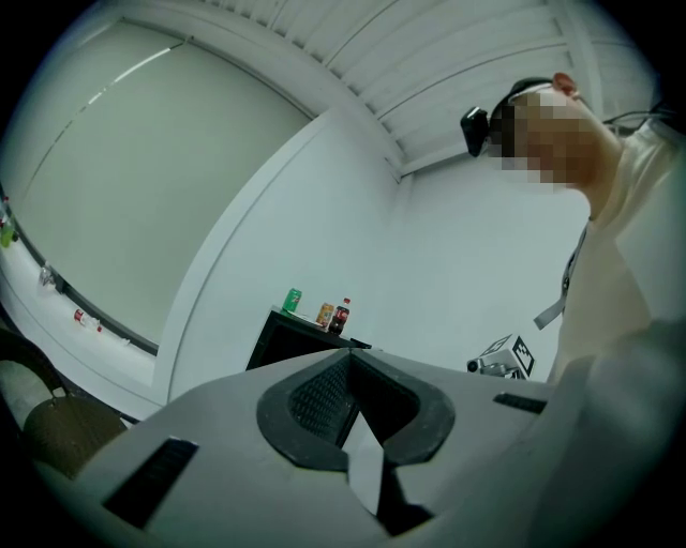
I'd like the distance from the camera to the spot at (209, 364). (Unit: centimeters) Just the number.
58.7

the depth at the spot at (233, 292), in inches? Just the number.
27.2

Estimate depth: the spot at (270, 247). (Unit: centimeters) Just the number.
80.8

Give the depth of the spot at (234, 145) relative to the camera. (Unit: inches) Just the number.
30.4

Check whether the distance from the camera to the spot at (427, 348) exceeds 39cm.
yes

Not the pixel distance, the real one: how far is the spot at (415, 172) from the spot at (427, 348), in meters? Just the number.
1.751

